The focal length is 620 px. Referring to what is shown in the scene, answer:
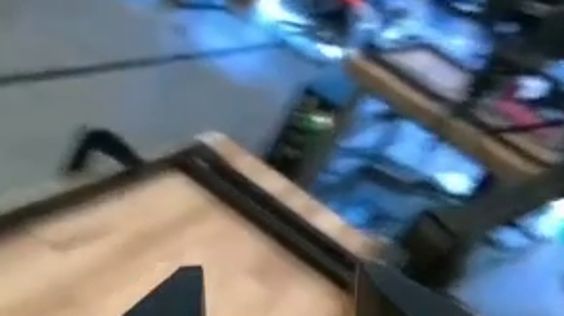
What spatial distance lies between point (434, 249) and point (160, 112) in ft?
8.20

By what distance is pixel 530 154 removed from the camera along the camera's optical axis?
6.852 ft

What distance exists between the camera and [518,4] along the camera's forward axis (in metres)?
0.56

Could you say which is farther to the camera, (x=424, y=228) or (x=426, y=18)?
(x=426, y=18)

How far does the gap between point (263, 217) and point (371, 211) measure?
2.05m

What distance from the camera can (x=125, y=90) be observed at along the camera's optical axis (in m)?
3.15

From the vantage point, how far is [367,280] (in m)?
0.10

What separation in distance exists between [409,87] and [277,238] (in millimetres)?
1377

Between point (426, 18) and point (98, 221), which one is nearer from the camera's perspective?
point (98, 221)

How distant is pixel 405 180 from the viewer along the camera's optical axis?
10.842 ft

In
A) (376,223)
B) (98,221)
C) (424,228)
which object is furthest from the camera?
(376,223)

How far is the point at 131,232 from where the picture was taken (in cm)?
72.6

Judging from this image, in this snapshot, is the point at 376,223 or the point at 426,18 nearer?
the point at 376,223

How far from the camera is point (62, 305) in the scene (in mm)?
574

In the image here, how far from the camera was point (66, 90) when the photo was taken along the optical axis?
9.302 ft

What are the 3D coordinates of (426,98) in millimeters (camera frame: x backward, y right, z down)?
(-2114, 469, -193)

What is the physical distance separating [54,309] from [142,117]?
2.48m

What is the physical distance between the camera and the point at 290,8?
16.429 ft

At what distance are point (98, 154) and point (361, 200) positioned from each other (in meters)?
2.22

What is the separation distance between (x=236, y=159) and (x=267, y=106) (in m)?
2.97

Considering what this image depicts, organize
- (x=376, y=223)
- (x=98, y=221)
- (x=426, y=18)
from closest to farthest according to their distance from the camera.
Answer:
(x=98, y=221) → (x=376, y=223) → (x=426, y=18)

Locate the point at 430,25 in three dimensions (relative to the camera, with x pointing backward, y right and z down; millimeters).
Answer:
(-4698, 1066, -960)

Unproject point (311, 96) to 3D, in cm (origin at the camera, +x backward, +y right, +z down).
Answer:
(-301.2, 13.1, -29.0)
